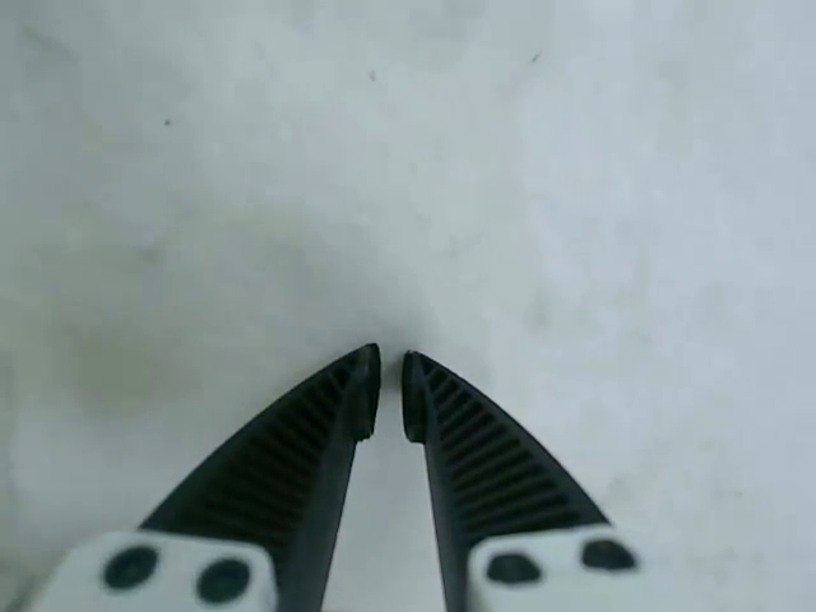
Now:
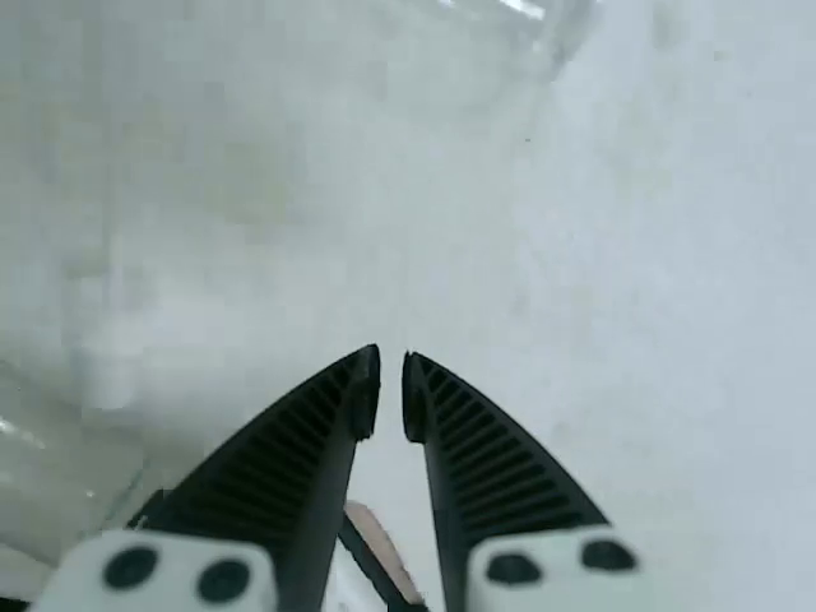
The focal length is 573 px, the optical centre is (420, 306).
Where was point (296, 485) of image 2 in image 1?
on the gripper
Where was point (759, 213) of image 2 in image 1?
out of view
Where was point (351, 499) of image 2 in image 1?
[336, 580]
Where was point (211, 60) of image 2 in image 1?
out of view
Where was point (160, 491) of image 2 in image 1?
hidden
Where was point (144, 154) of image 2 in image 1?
out of view
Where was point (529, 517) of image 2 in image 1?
on the gripper
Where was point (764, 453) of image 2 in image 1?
out of view
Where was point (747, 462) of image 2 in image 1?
out of view
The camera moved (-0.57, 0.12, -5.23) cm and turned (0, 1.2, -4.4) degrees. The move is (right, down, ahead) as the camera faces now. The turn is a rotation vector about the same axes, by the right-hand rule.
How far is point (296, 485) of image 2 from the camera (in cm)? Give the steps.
Same point in image 1: it moves with the camera, so can't triangulate
Estimated depth ≈ 9.3 cm
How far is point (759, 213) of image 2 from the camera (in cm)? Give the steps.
Same point in image 1: out of view, so can't triangulate
Estimated depth ≈ 17.3 cm
